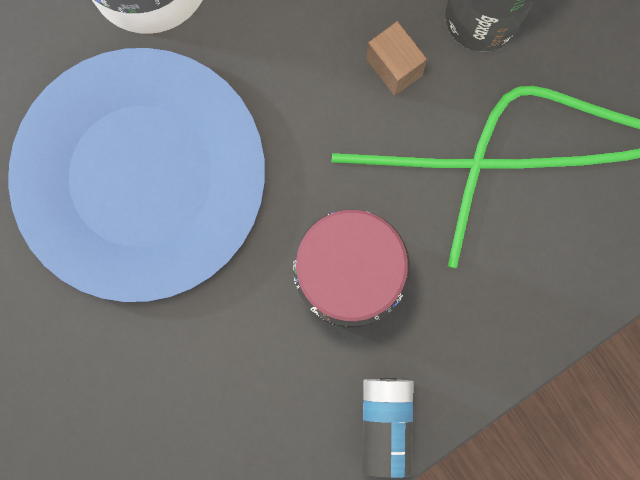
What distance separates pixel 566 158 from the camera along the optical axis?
2.018 ft

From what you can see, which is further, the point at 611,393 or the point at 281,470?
the point at 611,393

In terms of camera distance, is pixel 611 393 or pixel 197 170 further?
pixel 611 393

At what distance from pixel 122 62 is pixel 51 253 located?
0.14 meters

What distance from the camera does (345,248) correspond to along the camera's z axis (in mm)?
514

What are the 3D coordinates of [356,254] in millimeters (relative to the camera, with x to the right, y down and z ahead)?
(21, 8, 514)

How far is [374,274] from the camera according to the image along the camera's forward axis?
0.51m

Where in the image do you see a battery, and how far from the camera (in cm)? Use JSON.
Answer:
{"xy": [387, 428], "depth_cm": 57.2}

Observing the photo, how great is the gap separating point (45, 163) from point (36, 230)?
4.8cm

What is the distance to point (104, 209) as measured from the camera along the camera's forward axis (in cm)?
62.1

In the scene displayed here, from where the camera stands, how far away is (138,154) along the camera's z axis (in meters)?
0.62

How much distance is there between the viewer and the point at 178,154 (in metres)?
0.62

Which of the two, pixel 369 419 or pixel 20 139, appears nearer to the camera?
pixel 369 419

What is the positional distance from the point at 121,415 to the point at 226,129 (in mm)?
210

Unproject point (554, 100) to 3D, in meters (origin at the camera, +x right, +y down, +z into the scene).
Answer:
(0.164, -0.098, 0.622)

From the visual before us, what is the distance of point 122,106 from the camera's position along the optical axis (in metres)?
0.63

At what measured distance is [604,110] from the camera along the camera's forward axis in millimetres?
618

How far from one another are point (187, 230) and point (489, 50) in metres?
0.25
